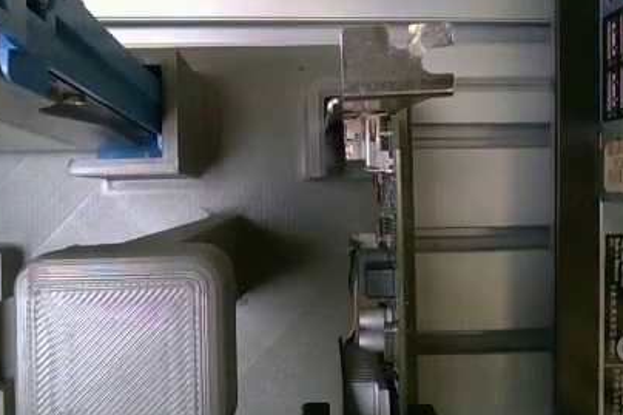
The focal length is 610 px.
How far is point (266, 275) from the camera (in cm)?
22.1
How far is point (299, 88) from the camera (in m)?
0.224
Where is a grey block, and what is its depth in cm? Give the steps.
Position in the image: (125, 352)
Edge pixels: (15, 354), (234, 348)
Span in pixels = √((234 - 15)² + (354 - 348)²) = 219 px
Real span ≈ 2.9 cm
Depth = focal length × real span / span in pixels = 610 × 2.9 / 219 = 8.1 cm
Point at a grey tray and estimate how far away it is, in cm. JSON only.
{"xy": [262, 190], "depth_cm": 22.2}
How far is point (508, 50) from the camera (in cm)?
23.3
